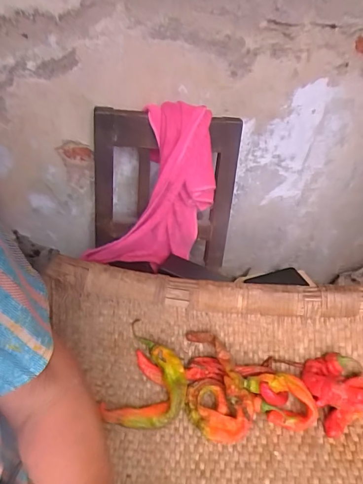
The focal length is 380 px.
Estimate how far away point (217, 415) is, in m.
0.448
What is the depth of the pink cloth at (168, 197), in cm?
66.7
